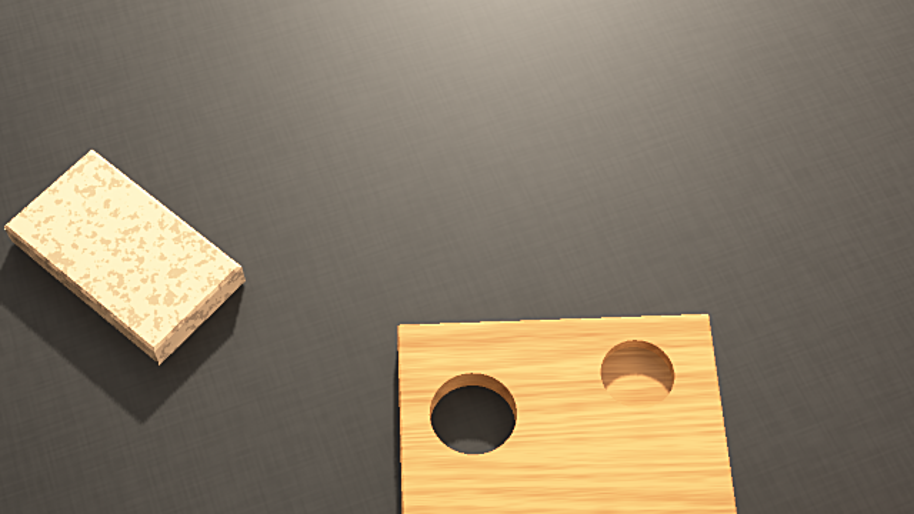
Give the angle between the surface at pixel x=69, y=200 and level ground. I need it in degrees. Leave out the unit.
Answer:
0
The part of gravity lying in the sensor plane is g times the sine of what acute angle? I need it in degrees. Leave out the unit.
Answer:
28
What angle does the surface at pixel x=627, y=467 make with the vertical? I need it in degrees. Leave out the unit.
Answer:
90
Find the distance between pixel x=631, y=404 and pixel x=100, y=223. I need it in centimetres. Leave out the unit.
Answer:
15.9
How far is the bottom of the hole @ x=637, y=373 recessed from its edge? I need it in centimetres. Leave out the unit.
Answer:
0.5
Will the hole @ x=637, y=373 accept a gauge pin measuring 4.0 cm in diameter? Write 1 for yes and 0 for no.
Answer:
0
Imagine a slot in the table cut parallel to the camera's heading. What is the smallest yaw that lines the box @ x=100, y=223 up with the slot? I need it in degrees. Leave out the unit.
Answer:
51
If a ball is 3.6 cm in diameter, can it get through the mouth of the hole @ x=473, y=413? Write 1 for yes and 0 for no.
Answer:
0
